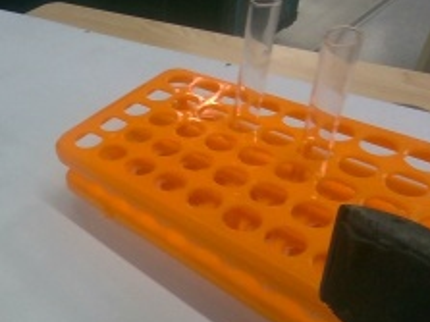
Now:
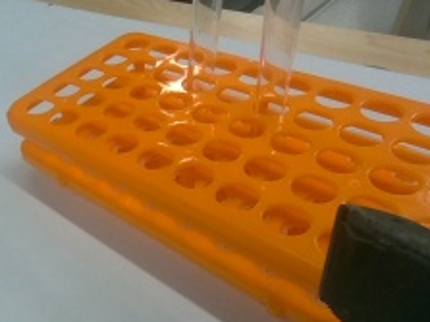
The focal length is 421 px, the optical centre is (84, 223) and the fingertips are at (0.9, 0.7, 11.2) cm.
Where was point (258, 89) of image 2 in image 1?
[305, 133]
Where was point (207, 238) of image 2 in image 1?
[251, 277]
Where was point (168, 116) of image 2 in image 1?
[214, 156]
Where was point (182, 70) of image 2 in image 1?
[226, 109]
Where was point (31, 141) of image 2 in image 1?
[77, 172]
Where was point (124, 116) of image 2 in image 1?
[170, 154]
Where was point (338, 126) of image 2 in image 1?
[383, 173]
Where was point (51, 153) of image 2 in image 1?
[96, 184]
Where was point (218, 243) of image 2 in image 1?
[263, 283]
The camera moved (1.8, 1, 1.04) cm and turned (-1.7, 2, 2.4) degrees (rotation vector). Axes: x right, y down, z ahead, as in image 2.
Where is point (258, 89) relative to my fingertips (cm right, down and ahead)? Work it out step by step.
Same point in image 1: (305, 133)
Lens distortion: small
Without the rotation = (305, 133) rotated by (1.7, -2, -2.4) degrees = (284, 113)
Disparity in x = 284 - 258 = 26 px
Pixels from centre = 284 - 84 = 200 px
Depth = (focal length · move right - pixels from centre · move ahead) / disparity = (421 · 1.8 - 200 · 1.04) / 26 = (757.8 - 208) / 26 = 549.8 / 26 = 21.1 cm
Right of the camera = (x - centre x) · depth / focal length = (258 - 84) · 21.1 / 421 = 8.7 cm
Down from the camera = (y - centre y) · depth / focal length = (89 - 223) · 21.1 / 421 = -6.7 cm
From the fingertips = (right, down, depth) - fingertips = (8.7, -6.7, 21.1) - (0.9, 0.7, 11.2) = (7.8, -7.4, 9.9) cm
Would closing now pinch that exact spot? no
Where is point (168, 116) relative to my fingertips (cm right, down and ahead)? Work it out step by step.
Same point in image 1: (214, 156)
Lens distortion: small
Without the rotation = (214, 156) rotated by (1.7, -2, -2.4) degrees = (196, 139)
Disparity in x = 196 - 168 = 28 px
Pixels from centre = 196 - 84 = 112 px
Depth = (focal length · move right - pixels from centre · move ahead) / disparity = (421 · 1.8 - 112 · 1.04) / 28 = (757.8 - 116.48) / 28 = 641.32 / 28 = 22.9 cm
Right of the camera = (x - centre x) · depth / focal length = (168 - 84) · 22.9 / 421 = 4.6 cm
Down from the camera = (y - centre y) · depth / focal length = (116 - 223) · 22.9 / 421 = -5.8 cm
From the fingertips = (right, down, depth) - fingertips = (4.6, -5.8, 22.9) - (0.9, 0.7, 11.2) = (3.7, -6.5, 11.7) cm
Would closing now pinch that exact spot? no
